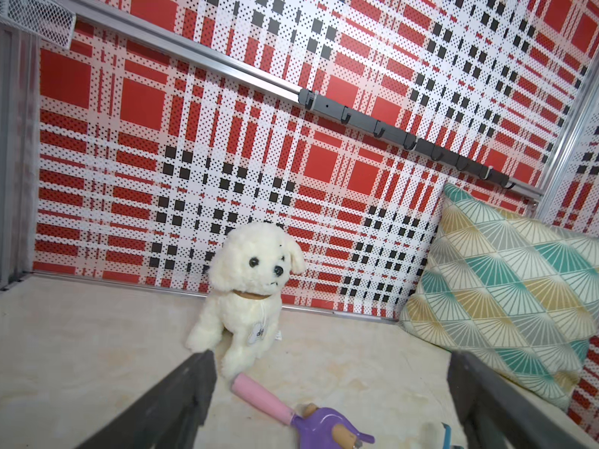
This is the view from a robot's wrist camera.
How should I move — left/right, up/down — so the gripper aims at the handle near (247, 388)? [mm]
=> left 119 millimeters, down 279 millimeters
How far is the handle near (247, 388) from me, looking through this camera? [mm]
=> ~365 millimeters
